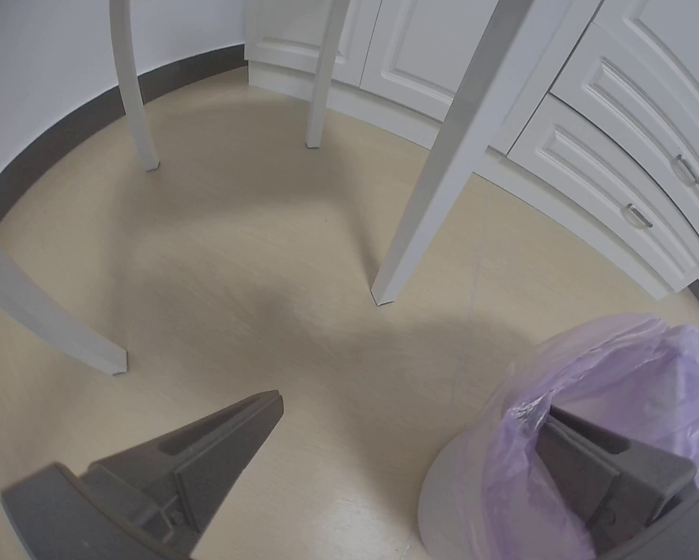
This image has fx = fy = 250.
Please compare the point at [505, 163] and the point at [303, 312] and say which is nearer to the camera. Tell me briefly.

The point at [303, 312] is the nearer one.

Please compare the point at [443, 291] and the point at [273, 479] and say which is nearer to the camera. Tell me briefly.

The point at [273, 479] is the nearer one.

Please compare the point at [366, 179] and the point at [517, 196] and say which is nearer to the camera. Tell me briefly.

The point at [366, 179] is the nearer one.

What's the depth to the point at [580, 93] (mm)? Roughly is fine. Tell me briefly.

Somewhere near 274 mm.

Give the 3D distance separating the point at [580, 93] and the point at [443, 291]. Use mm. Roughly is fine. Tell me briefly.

Just about 511 mm.

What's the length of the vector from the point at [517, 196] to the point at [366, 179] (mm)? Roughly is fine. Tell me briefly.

It's about 423 mm.

